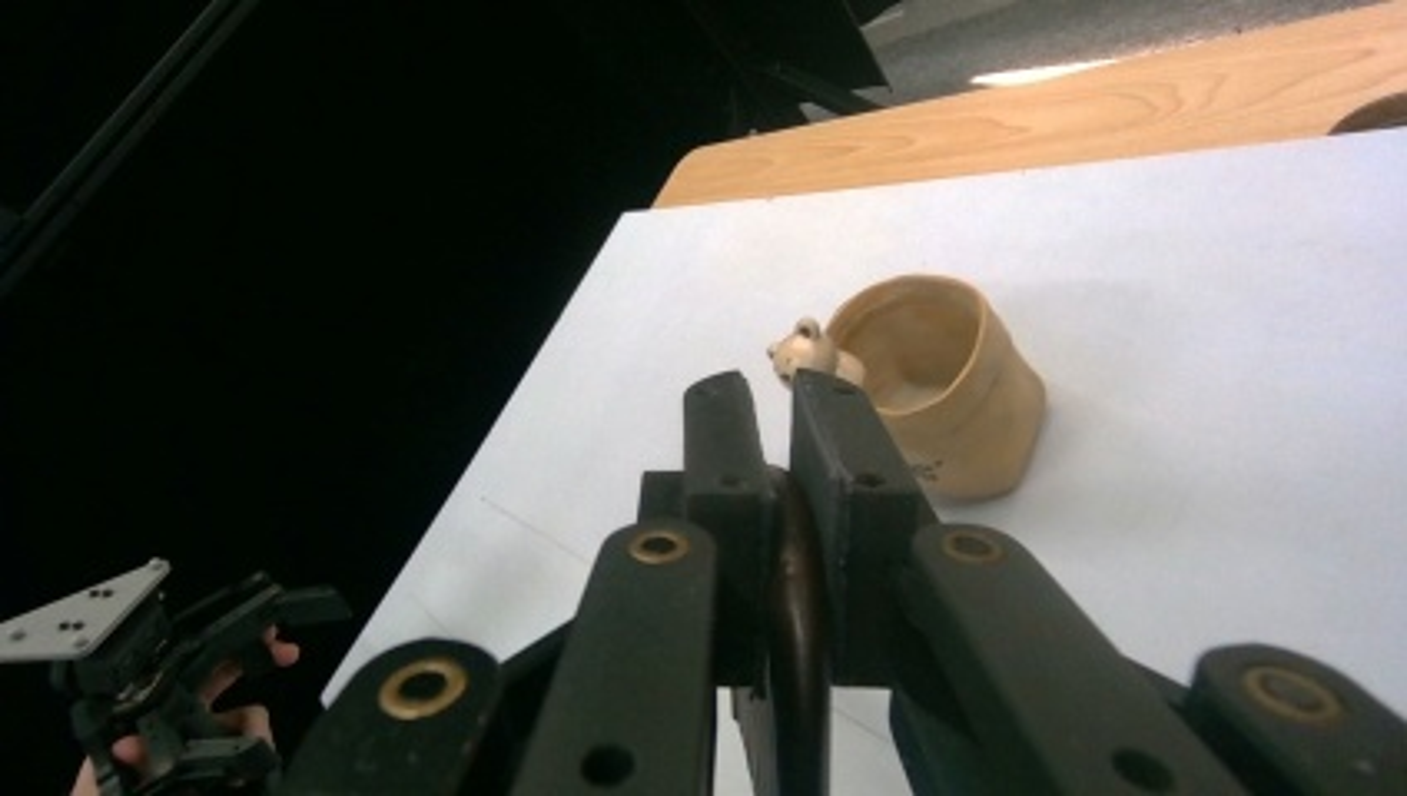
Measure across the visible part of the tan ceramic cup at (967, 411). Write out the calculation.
True span: about 10.0 cm
Edges: (887, 283), (1014, 485)
Apparent span = sqrt((1014 - 887)^2 + (485 - 283)^2) = 239 px
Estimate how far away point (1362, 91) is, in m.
0.321
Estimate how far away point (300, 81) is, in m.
1.019
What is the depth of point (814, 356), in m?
0.283
